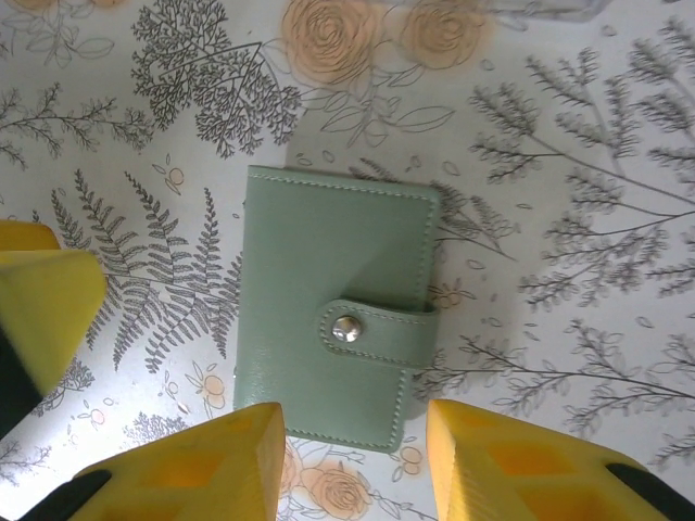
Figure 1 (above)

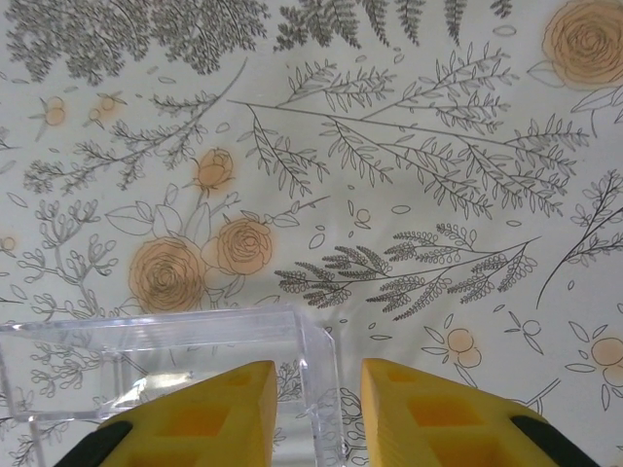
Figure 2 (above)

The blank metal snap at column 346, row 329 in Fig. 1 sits 15.1cm from the camera.
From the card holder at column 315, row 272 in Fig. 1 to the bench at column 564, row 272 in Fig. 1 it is 9.0cm.
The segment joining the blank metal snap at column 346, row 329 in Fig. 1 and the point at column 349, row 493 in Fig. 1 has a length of 9.5cm.
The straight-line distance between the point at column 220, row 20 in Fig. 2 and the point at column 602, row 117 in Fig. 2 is 17.8cm.
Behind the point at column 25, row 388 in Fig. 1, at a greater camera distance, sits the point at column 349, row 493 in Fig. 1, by 9.2cm.
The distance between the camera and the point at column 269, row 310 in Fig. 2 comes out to 16.9cm.
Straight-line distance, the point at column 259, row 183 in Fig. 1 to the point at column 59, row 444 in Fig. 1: 21.2cm.
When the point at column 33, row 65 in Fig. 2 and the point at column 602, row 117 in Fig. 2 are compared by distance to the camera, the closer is the point at column 602, row 117 in Fig. 2.
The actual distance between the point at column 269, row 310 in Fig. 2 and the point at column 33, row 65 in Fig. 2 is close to 18.0cm.
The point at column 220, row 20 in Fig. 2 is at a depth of 18.4cm.
